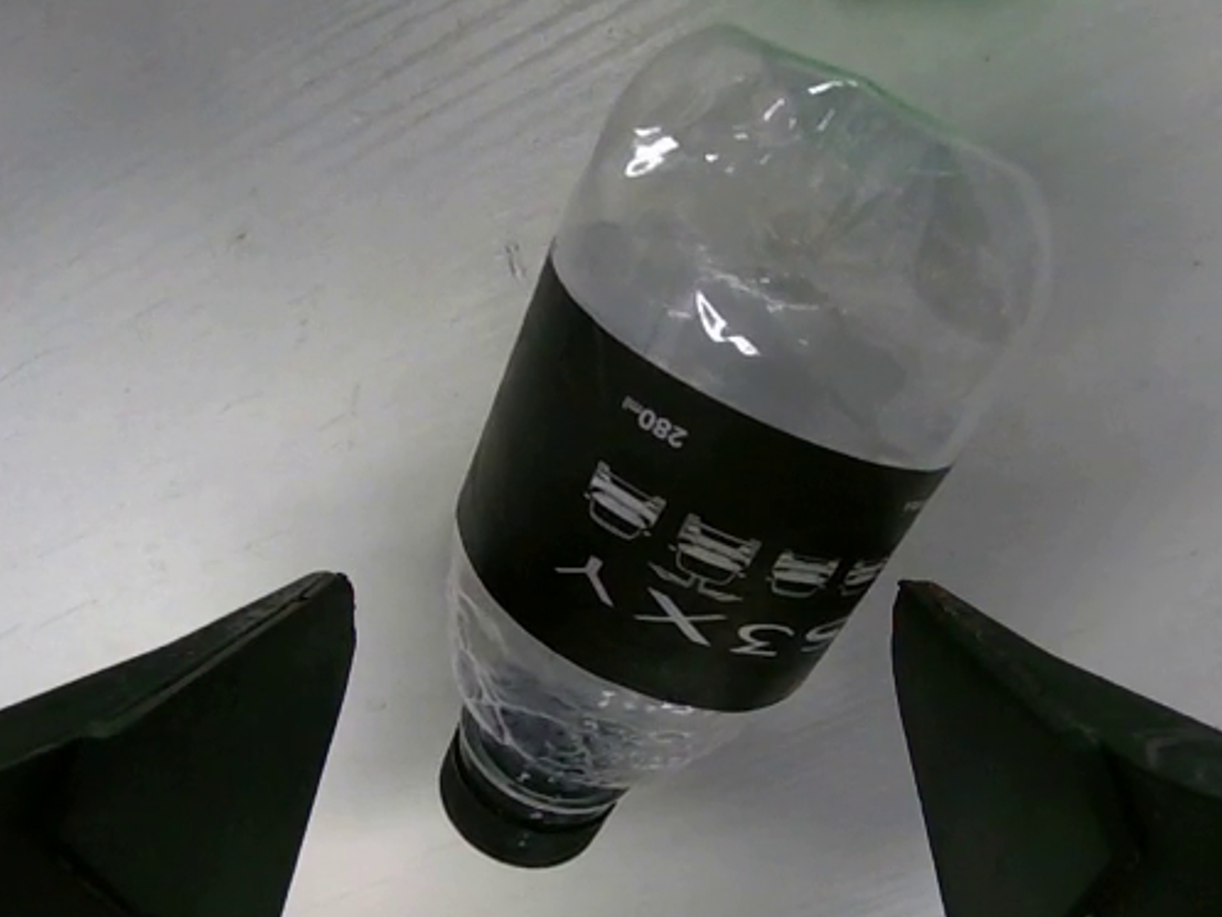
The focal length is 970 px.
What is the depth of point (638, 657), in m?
0.125
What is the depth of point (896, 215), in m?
0.114
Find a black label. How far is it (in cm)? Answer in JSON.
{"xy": [674, 542], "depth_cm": 11.6}
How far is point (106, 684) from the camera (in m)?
0.099
